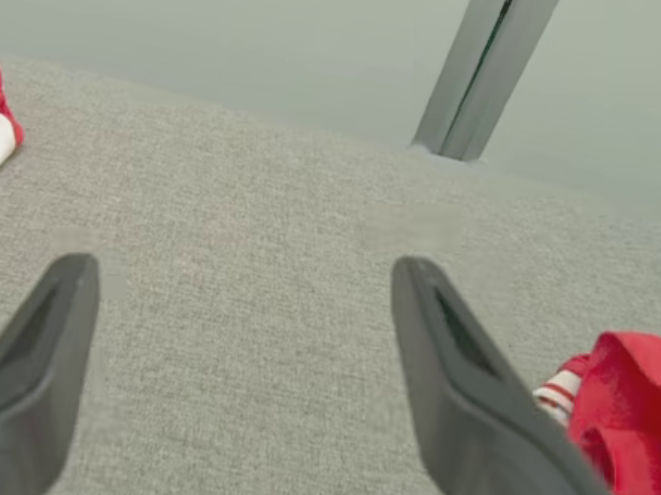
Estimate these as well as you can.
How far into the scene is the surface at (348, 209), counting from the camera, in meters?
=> about 0.355 m
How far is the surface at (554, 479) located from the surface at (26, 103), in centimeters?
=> about 34.6 cm
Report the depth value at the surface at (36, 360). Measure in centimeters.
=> about 7.7 cm
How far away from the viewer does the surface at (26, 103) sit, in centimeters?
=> about 35.5 cm
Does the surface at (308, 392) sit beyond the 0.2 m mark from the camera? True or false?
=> true
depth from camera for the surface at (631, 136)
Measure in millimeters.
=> about 779 mm
